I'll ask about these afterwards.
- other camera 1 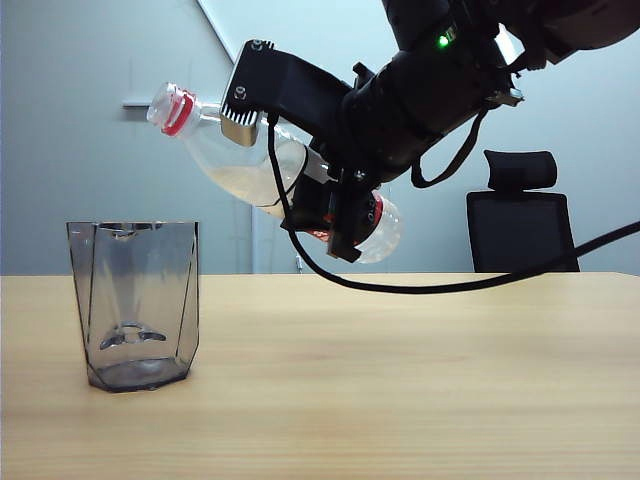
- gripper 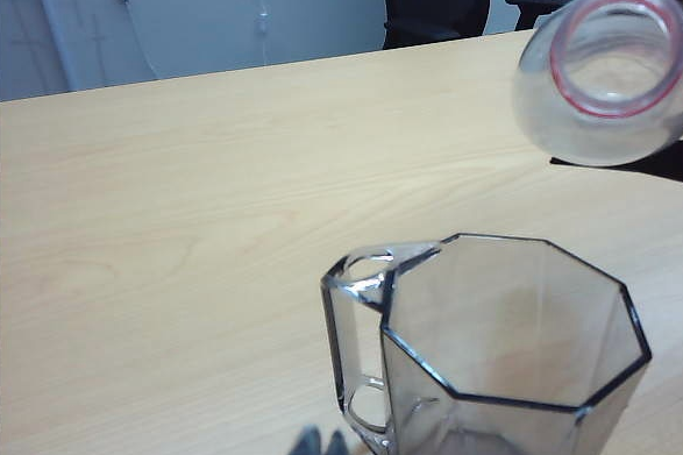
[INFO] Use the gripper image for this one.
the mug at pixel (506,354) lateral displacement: 6.3 cm to the right
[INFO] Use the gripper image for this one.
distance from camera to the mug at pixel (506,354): 22.0 cm
